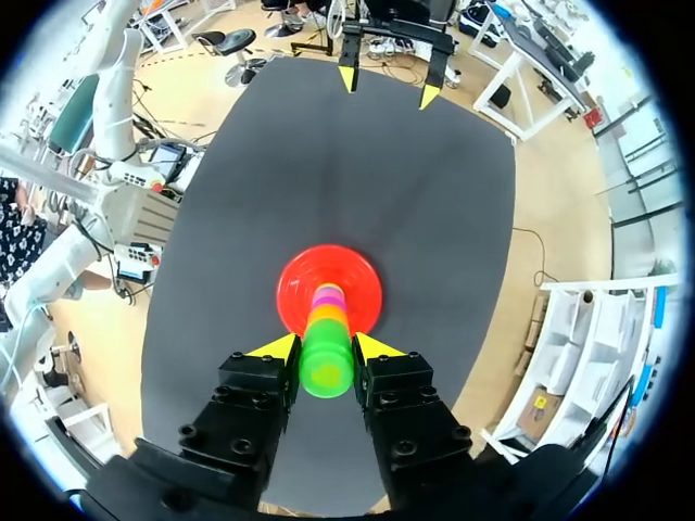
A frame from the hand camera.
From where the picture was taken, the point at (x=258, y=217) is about 392 millimeters away.
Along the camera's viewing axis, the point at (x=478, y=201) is 384 millimeters out.
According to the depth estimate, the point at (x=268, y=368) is 78 millimeters from the camera.
